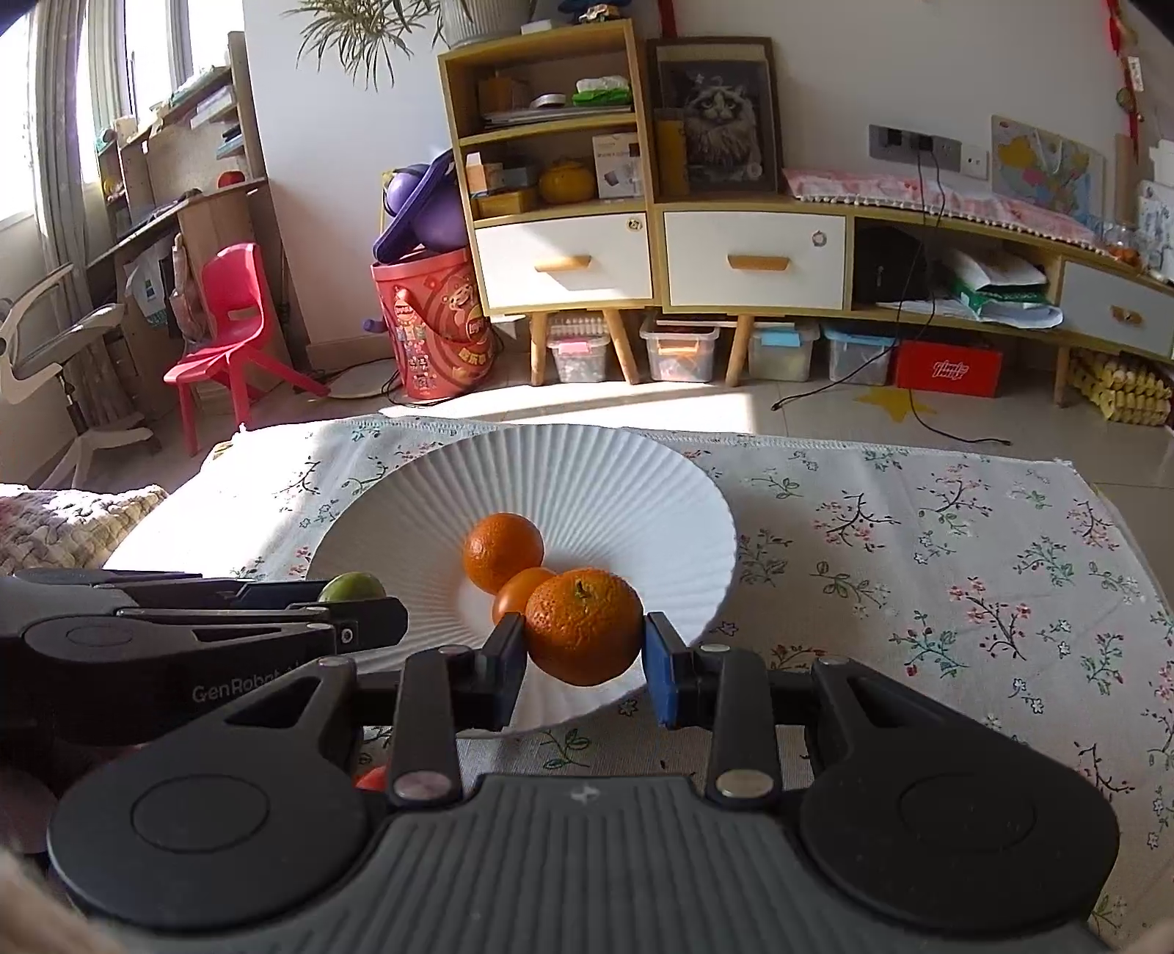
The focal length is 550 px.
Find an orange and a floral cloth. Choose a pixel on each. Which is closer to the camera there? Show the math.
Orange: pixel (585, 617), depth: about 12.8 cm
Floral cloth: pixel (984, 581), depth: about 24.4 cm
Depths: 12.8 < 24.4
Closer: orange
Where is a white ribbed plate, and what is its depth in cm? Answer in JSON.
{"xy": [617, 501], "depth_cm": 29.7}
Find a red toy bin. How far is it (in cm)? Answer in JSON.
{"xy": [927, 365], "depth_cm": 102.3}
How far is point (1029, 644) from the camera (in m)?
0.203
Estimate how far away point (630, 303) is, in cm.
107.5
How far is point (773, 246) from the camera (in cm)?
93.1
